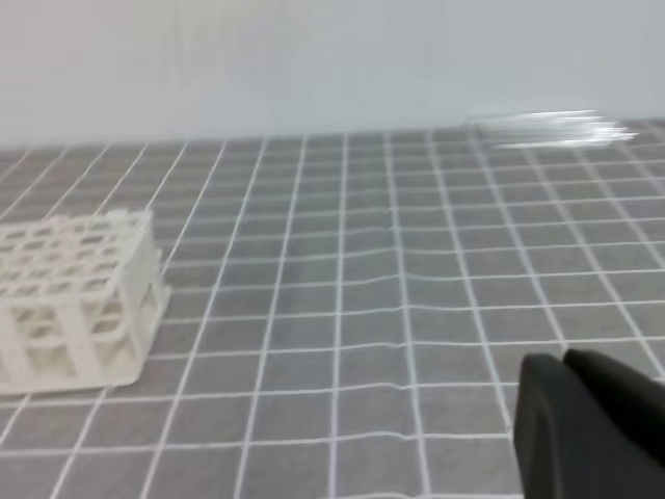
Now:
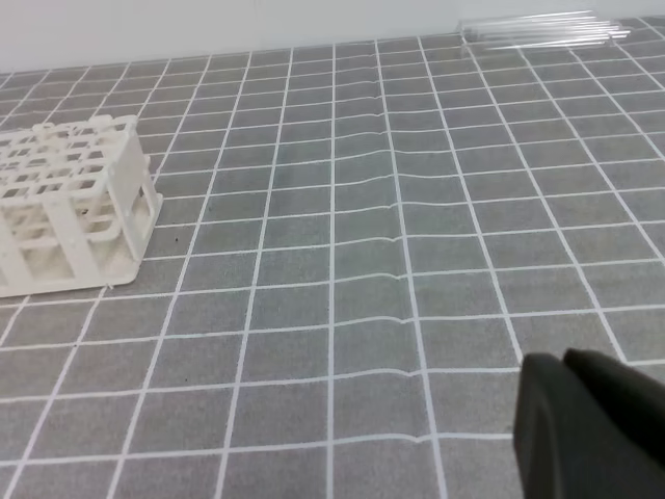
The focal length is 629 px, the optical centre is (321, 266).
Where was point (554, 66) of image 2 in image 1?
[560, 166]
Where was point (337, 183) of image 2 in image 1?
[344, 281]
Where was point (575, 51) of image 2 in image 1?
[581, 152]
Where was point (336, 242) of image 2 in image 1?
[341, 346]
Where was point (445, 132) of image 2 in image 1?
[451, 232]
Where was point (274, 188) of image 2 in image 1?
[282, 284]
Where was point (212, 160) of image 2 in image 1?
[221, 252]
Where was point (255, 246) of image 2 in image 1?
[259, 347]
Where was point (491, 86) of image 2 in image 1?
[498, 185]
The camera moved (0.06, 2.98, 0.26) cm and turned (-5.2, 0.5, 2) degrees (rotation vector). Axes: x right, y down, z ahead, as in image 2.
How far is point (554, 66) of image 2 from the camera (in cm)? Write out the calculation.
Same point in image 1: (560, 166)
Lens distortion: small
Corrected for the turn = (560, 166) rotated by (5.2, -0.5, -2) degrees = (554, 98)
Disparity in y = 98 − 66 = 32 px
Pixels from centre = 98 − 266 = -168 px
Depth = (focal length × move down − pixels from centre × move ahead) / disparity = (629 × 2.98 − (-168) × 0.26) / 32 = (1874.42 − (-43.68)) / 32 = 1918.1 / 32 = 59.9 cm
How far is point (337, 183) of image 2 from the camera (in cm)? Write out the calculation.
Same point in image 1: (344, 281)
Lens distortion: small
Corrected for the turn = (344, 281) rotated by (5.2, -0.5, -2) degrees = (338, 223)
Disparity in y = 223 − 183 = 40 px
Pixels from centre = 223 − 266 = -43 px
Depth = (focal length × move down − pixels from centre × move ahead) / disparity = (629 × 2.98 − (-43) × 0.26) / 40 = (1874.42 − (-11.18)) / 40 = 1885.6 / 40 = 47.1 cm
